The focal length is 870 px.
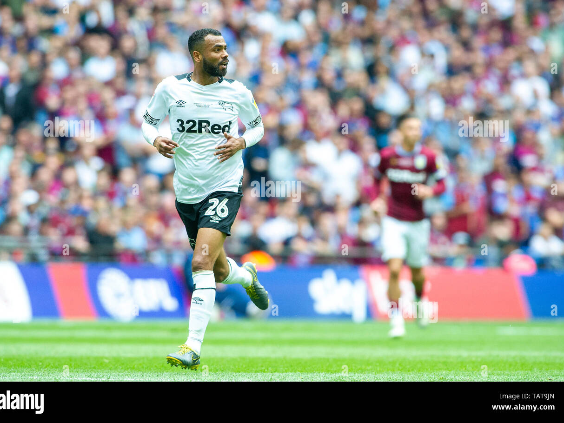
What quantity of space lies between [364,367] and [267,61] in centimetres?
1391

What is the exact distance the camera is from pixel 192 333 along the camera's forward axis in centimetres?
783

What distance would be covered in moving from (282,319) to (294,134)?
451 centimetres

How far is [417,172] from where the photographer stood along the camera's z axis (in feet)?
45.0

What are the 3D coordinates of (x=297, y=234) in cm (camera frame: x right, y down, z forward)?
(34, 50, 1867)

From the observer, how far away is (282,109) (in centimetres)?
2052

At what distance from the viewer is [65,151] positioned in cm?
1864

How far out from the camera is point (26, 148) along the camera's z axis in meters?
18.2

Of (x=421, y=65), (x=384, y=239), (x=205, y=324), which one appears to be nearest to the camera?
(x=205, y=324)

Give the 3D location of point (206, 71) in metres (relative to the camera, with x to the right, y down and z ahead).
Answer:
(-0.71, -1.32, 8.21)

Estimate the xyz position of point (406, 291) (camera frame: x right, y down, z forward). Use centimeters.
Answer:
(256, 165, 1799)

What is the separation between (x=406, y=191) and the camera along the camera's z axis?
45.1ft

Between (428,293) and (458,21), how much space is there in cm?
1037

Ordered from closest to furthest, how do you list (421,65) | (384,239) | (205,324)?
(205,324), (384,239), (421,65)

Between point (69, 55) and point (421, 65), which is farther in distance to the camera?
point (421, 65)

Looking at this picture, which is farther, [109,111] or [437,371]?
[109,111]

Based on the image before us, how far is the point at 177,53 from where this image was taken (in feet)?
66.4

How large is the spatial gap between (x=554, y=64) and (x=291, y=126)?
28.4 feet

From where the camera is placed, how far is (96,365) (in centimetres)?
825

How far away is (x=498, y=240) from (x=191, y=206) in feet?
41.5

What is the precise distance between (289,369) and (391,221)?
6.07 meters

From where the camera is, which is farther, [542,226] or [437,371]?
[542,226]

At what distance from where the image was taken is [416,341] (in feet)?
40.4
